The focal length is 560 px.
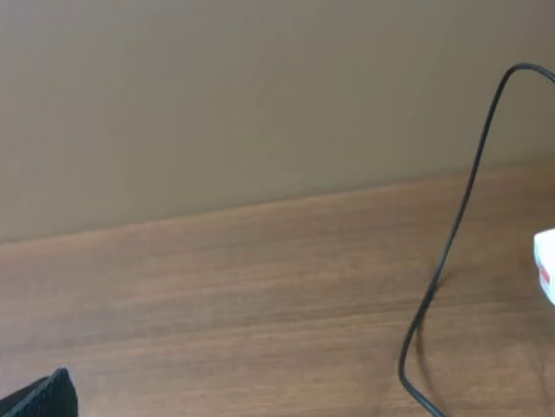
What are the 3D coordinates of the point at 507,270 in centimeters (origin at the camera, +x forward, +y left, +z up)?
(41.9, -17.9, -4.9)

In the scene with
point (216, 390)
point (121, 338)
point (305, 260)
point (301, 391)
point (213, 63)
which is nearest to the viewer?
point (301, 391)

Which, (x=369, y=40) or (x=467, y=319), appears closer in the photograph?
(x=467, y=319)

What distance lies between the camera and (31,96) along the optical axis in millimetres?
654

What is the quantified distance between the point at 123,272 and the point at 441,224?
0.320 meters

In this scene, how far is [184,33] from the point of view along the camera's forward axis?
0.592 meters

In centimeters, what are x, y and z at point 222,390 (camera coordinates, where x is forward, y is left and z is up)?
(38.9, 3.6, -12.3)

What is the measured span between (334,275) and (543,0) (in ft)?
1.097

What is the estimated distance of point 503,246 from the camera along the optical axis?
45.0cm

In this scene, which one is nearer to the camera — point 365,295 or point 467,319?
point 467,319

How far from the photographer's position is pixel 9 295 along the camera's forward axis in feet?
2.006

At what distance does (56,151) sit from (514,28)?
0.522 meters

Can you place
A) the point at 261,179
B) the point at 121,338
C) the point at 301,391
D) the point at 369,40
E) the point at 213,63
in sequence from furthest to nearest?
1. the point at 261,179
2. the point at 213,63
3. the point at 369,40
4. the point at 121,338
5. the point at 301,391

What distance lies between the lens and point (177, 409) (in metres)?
0.386

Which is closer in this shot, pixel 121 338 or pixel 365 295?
pixel 365 295

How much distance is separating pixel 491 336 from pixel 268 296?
0.622 feet

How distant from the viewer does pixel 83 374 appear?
1.477 feet

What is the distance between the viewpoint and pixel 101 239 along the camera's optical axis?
678mm

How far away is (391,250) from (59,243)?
0.418 m

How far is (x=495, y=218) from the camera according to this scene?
49.2 centimetres

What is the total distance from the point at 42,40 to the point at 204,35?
17.7 centimetres

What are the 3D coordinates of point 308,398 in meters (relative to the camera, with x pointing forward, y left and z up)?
(0.359, -0.021, -0.121)

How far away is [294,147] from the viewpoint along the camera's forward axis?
62.5 centimetres
